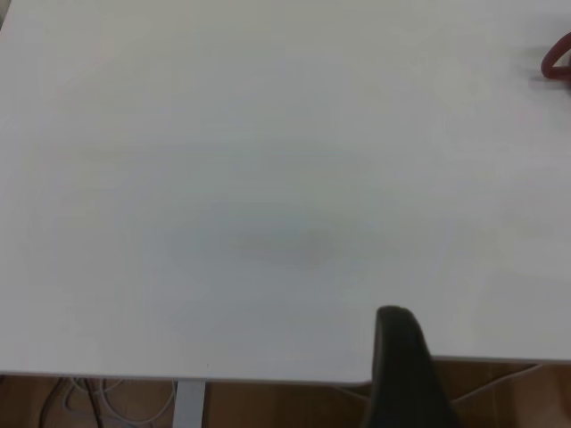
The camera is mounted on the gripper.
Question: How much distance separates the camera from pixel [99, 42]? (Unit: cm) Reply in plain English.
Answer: Pixel [99, 42] sits 60.7 centimeters from the camera.

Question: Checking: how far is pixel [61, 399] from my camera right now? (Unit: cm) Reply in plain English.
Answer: Looking through the camera, pixel [61, 399] is about 135.0 centimeters away.

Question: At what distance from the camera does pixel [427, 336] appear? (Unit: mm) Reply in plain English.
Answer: Pixel [427, 336] has a depth from the camera of 468 millimeters.

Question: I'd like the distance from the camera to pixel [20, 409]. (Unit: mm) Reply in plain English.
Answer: Pixel [20, 409] appears at a camera distance of 1343 millimeters.

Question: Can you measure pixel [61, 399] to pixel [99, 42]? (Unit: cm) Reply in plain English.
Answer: The vector from pixel [61, 399] to pixel [99, 42] has a length of 103.8 centimeters.

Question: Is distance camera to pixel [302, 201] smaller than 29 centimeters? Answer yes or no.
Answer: no

